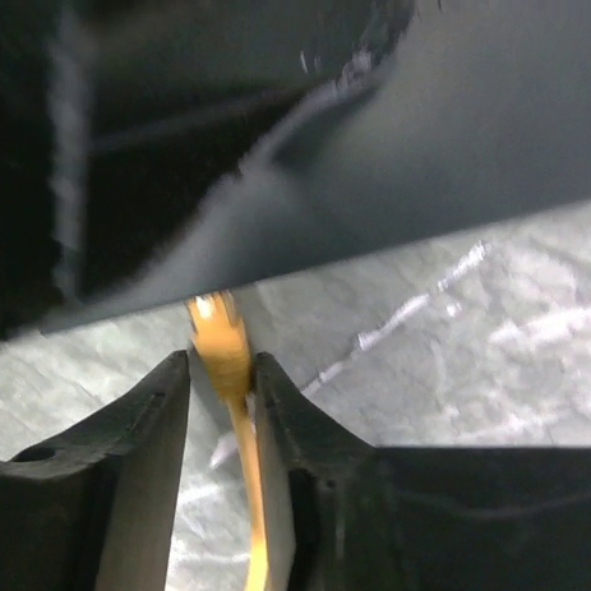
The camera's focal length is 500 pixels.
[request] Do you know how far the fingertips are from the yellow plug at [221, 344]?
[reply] 0.3 inches
